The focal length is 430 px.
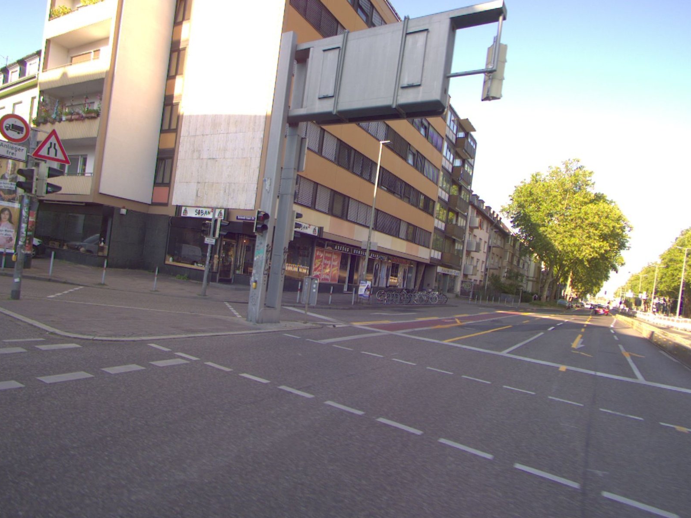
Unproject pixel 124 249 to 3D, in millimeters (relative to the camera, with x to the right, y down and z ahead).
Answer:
(-11501, -466, 21771)

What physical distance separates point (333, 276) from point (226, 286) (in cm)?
862

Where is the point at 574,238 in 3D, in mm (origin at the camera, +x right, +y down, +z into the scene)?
(30891, -2562, 58987)

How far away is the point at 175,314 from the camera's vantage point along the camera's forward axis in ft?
35.1

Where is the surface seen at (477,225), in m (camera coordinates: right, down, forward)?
(15.27, -3.77, 50.16)

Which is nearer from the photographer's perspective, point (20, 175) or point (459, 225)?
point (20, 175)

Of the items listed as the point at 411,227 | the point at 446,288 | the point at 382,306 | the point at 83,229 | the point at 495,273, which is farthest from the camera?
the point at 495,273

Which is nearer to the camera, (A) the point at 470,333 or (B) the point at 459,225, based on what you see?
(A) the point at 470,333

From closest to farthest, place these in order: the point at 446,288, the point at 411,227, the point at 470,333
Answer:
the point at 470,333 < the point at 411,227 < the point at 446,288

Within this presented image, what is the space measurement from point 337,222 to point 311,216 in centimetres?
267

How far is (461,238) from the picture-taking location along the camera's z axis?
45495mm

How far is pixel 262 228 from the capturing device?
10.6 m

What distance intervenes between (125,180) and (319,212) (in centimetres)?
1006

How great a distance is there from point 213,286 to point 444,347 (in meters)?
12.6

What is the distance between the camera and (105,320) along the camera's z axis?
8596mm

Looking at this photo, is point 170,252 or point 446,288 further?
point 446,288

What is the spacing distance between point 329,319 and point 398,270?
21.8m

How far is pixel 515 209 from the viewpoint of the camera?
219ft

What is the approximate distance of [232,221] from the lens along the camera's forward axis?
19.7 metres

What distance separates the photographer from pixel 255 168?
19.3 meters

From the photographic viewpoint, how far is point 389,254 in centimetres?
3174

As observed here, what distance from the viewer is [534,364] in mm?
10221

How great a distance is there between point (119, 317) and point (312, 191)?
1445 centimetres
